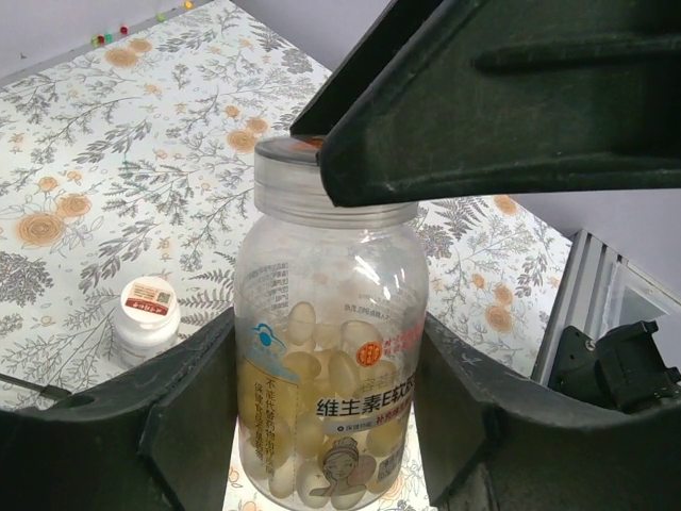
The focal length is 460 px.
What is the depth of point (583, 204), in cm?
72.7
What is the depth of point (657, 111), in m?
0.084
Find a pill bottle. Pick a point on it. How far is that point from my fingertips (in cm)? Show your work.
Where the fingertips would meet: at (326, 318), depth ≈ 14.9 cm
Pill bottle: at (332, 265), depth ≈ 9.9 cm
Forward = object depth − fingertip depth = 9.9 − 14.9 = -5.0 cm
Right of the fingertips ≈ 0.2 cm
Down from the fingertips ≈ -1.8 cm
Straight-line distance = √(forward² + right² + down²) = √((-5.0)² + 0.2² + (-1.8)²) = 5.3 cm
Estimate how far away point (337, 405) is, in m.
0.105
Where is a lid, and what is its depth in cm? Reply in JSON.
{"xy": [147, 295], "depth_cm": 34.1}
